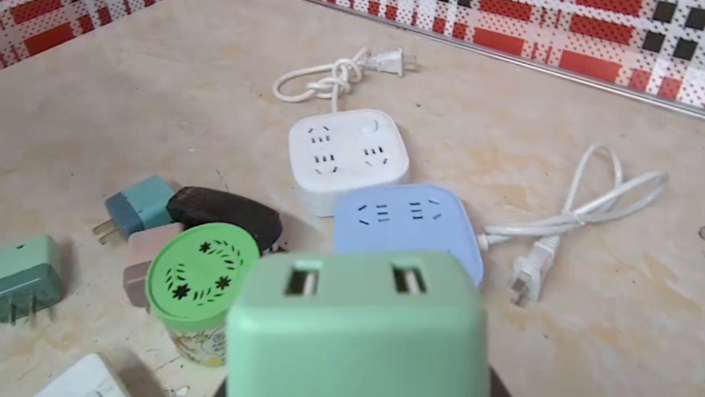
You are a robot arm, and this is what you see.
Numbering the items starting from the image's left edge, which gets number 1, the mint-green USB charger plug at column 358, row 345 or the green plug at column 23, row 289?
The green plug.
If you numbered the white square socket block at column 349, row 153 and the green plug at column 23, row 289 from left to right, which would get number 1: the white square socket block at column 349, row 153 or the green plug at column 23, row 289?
The green plug.
